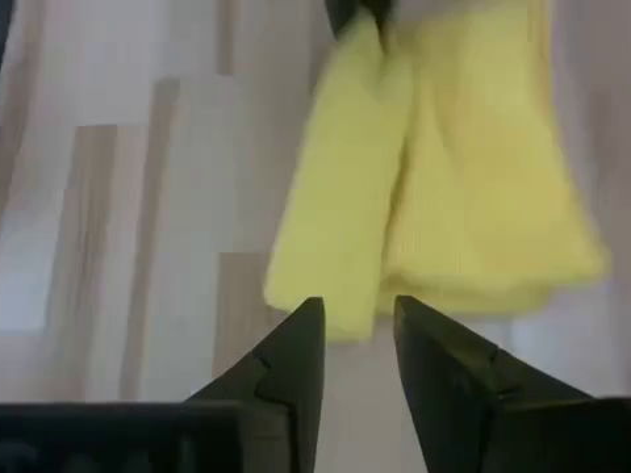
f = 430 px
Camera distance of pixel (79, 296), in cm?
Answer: Somewhere near 21.3 cm.
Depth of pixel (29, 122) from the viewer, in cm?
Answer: Pixel (29, 122) sits about 24.7 cm away.
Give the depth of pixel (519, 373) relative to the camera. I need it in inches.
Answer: It's about 2.5 in away.
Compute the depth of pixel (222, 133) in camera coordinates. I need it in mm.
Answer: It's 227 mm away.
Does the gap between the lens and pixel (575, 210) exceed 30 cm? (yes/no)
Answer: No.
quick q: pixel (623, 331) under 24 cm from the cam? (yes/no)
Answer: Yes.
